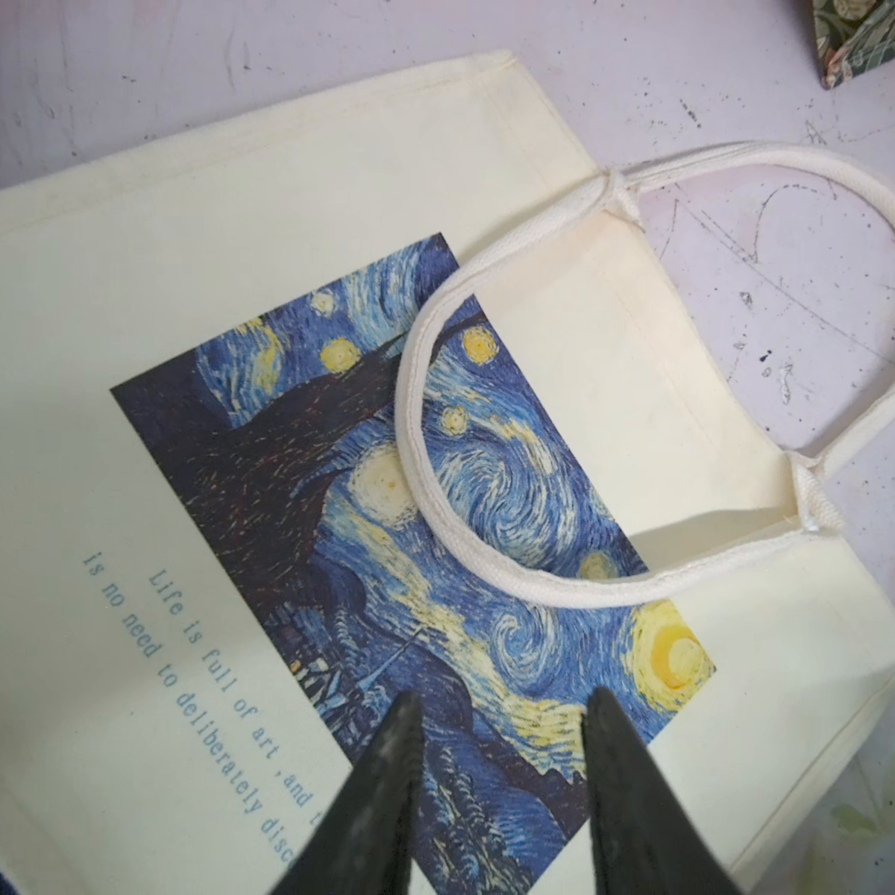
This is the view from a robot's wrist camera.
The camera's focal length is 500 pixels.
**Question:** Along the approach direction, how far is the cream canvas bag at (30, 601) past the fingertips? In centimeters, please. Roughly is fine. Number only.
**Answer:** 6

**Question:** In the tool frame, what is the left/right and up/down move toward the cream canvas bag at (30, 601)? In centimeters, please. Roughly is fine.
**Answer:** left: 15 / down: 3

